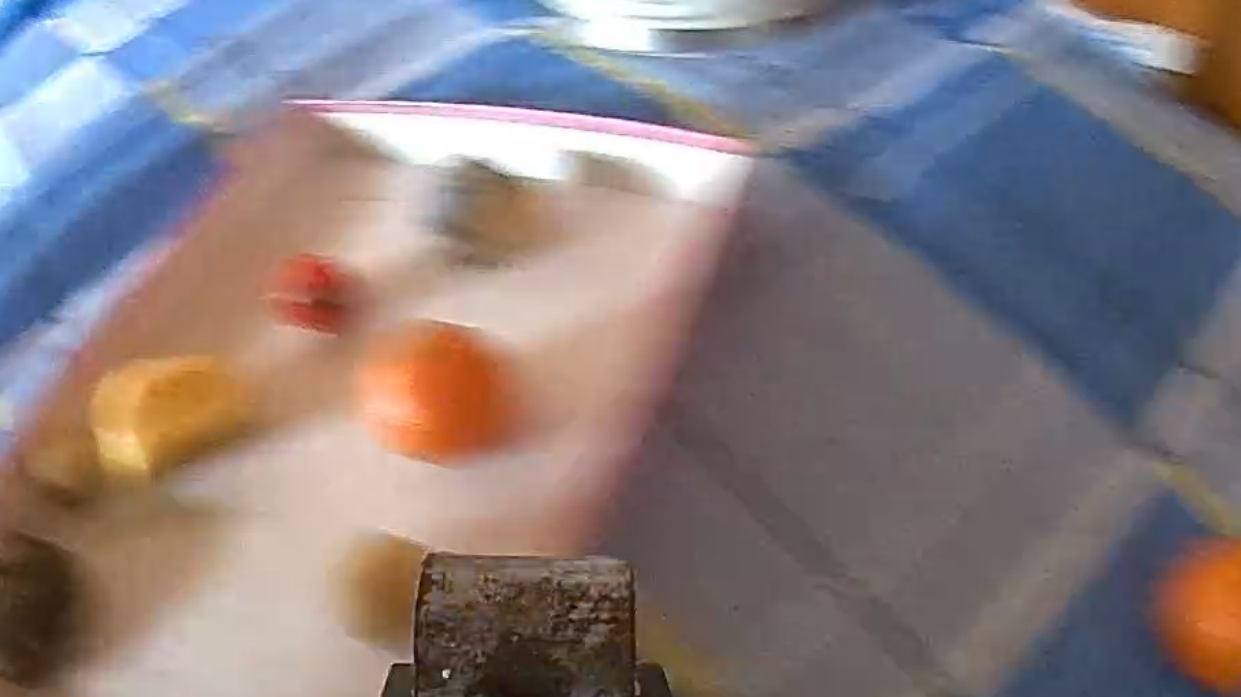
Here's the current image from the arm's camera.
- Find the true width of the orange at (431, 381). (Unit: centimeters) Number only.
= 4.5
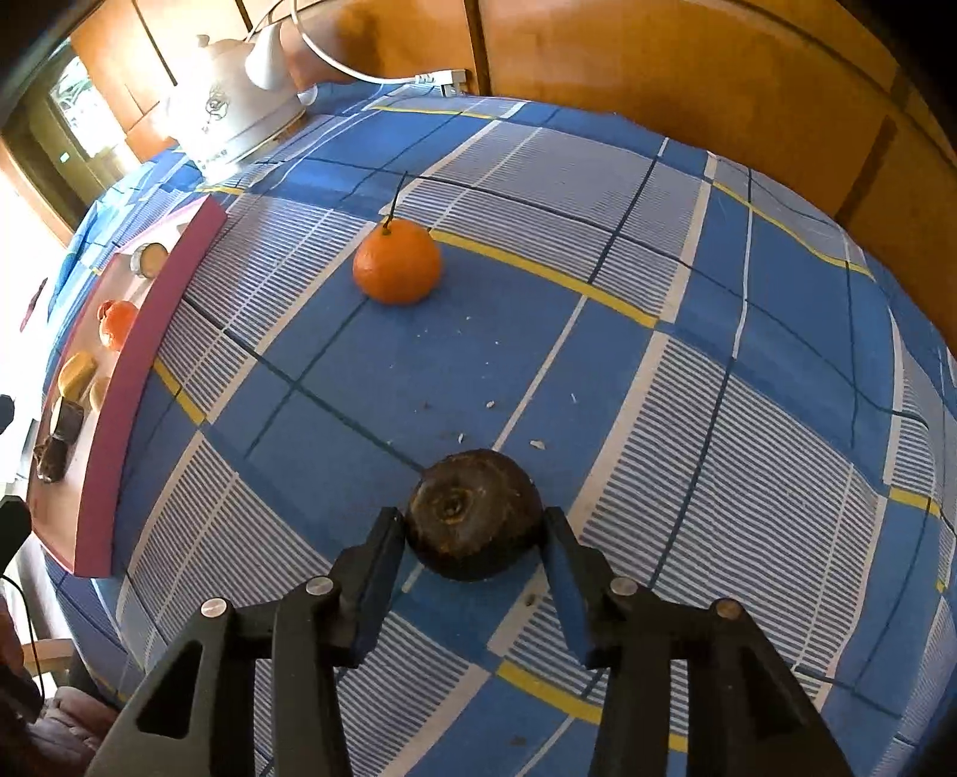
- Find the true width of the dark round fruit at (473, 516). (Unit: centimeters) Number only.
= 4.3
